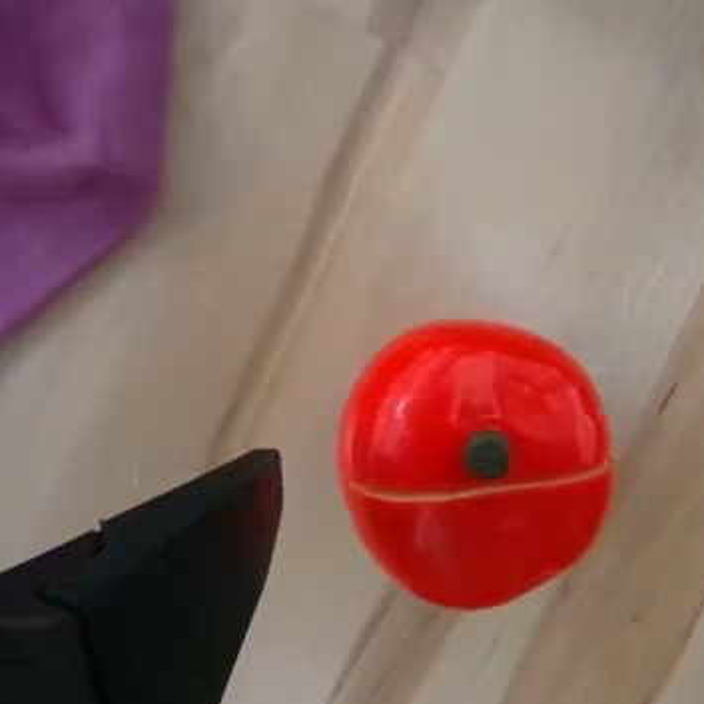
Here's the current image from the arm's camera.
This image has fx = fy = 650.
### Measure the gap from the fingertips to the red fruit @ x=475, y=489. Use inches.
0.4 in

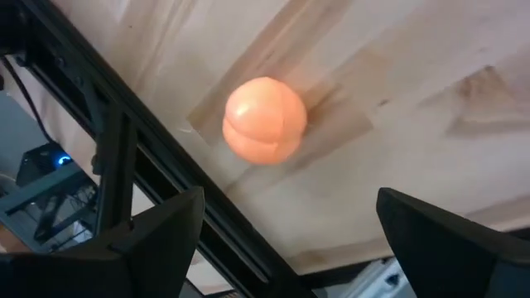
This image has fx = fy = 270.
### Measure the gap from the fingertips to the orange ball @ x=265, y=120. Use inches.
2.7 in

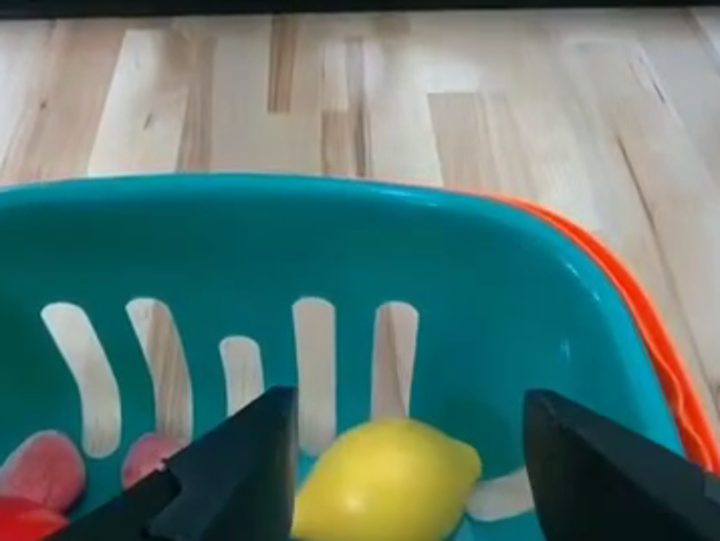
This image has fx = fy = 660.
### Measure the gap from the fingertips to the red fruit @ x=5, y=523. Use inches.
5.0 in

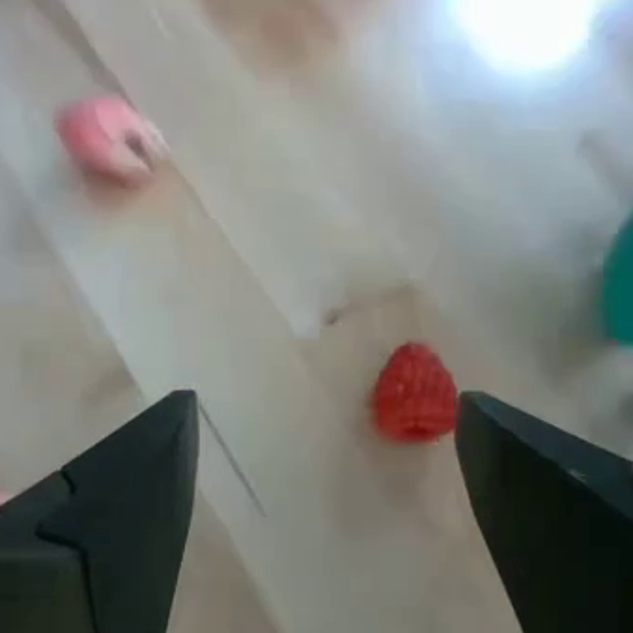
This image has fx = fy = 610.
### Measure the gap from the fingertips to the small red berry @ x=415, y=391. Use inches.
2.3 in

